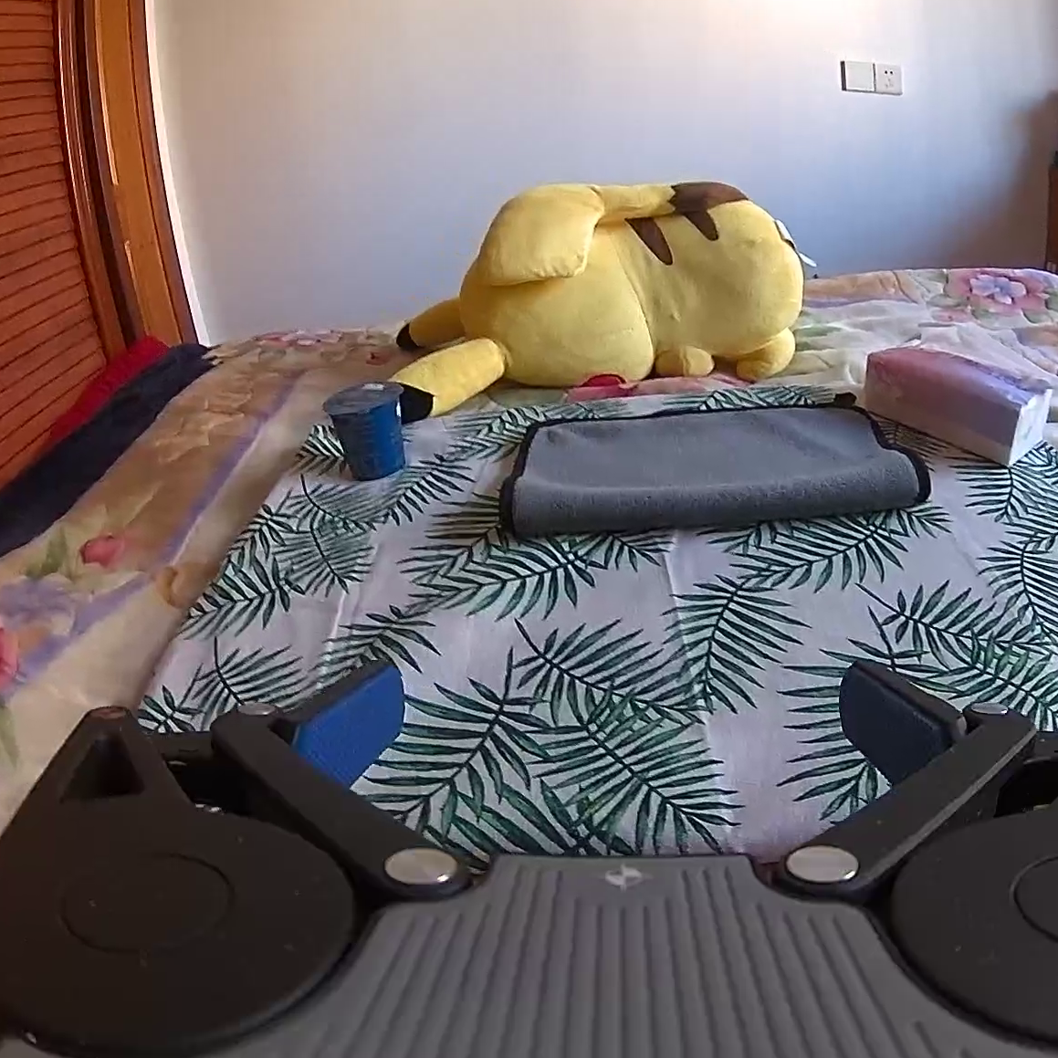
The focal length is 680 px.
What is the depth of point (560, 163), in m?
1.539
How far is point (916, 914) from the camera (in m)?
0.051
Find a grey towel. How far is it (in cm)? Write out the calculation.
Location: (703, 467)
Opposite edges: (503, 485), (906, 452)
Apparent size = √((906 − 503)² + (485 − 452)²) = 404 px
Physical size ≈ 28.2 cm
Distance from the camera = focal length × physical size ÷ apparent size = 680 × 28.2 ÷ 404 = 47.5 cm
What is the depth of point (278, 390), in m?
0.742
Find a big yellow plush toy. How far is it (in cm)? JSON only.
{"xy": [632, 282], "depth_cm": 70.3}
